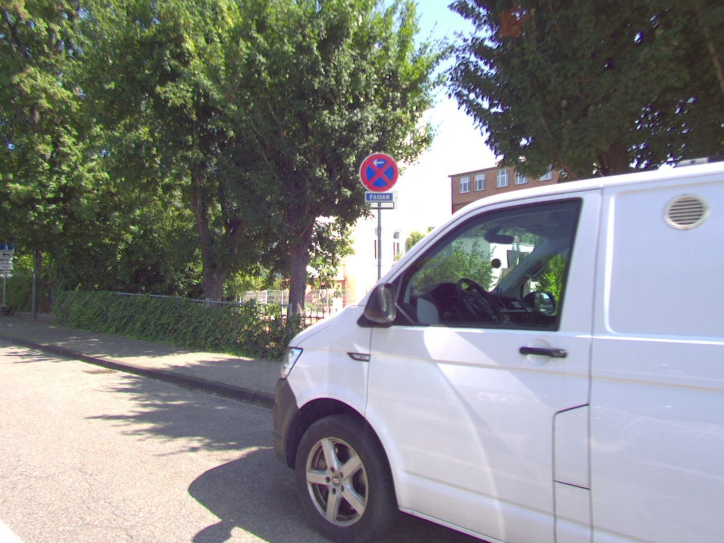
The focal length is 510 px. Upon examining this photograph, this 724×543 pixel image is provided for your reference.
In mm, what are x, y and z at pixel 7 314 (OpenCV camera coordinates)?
(-13090, 1550, 18314)

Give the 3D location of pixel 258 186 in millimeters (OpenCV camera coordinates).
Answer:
(-2222, -1741, 10753)

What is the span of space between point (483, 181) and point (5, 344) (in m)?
56.3

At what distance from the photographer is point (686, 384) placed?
1954mm

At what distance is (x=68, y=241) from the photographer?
50.5ft

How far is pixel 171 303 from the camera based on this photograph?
17.5 metres

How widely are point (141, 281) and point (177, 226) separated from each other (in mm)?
2909

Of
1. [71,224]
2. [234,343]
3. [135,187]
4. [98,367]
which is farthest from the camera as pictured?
[71,224]

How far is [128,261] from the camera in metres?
16.7

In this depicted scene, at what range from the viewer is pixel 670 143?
22.6 feet

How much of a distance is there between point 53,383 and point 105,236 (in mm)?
6993

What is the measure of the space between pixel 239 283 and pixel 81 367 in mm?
3782

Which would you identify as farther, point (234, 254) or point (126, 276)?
point (126, 276)

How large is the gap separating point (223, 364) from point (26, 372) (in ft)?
15.0

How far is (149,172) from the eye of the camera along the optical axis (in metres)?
10.9

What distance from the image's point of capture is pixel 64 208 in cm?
1587

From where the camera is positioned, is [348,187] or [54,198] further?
[54,198]

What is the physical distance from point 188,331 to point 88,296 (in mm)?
7242

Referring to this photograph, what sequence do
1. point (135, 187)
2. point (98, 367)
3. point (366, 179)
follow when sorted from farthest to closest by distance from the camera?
point (135, 187) → point (98, 367) → point (366, 179)

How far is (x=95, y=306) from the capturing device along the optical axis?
16.2m

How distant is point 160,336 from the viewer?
37.7ft

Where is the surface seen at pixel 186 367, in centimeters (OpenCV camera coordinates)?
(-361, 191, 1043)

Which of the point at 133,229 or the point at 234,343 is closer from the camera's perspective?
the point at 234,343
